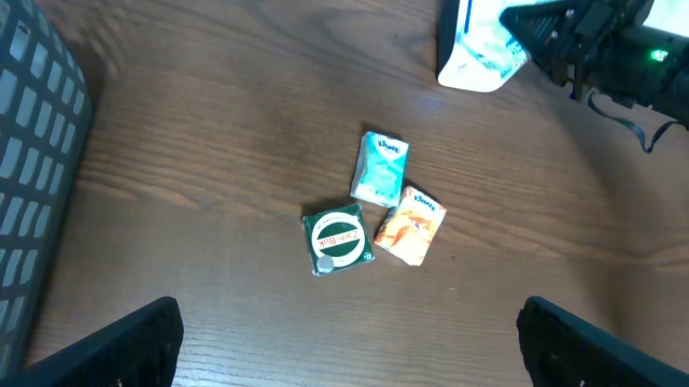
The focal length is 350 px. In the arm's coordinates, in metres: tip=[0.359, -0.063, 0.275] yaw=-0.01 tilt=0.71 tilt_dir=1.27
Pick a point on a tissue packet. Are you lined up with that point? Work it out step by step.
Tissue packet: at (379, 175)
Spot straight below the gripper: (279, 283)
Offset right in the image ≈ 0.097 m
Offset up in the image ≈ 0.114 m
Image right, in the arm's axes = (cos(yaw), sin(yaw)) = (cos(-0.01), sin(-0.01)) = (1.000, -0.010)
Image up, in the arm's axes = (-sin(yaw), cos(yaw)) = (0.010, 1.000)
Move = offset right × image right + offset up × image up = 0.097 × (1.000, -0.010) + 0.114 × (0.010, 1.000) = (0.098, 0.113) m
Target = tip + move = (0.359, -0.063) + (0.098, 0.113) = (0.457, 0.050) m
Distance to move = √(0.098² + 0.113²) = 0.150 m
Lined up (within 0.02 m)? 0.150 ≥ 0.02, so no
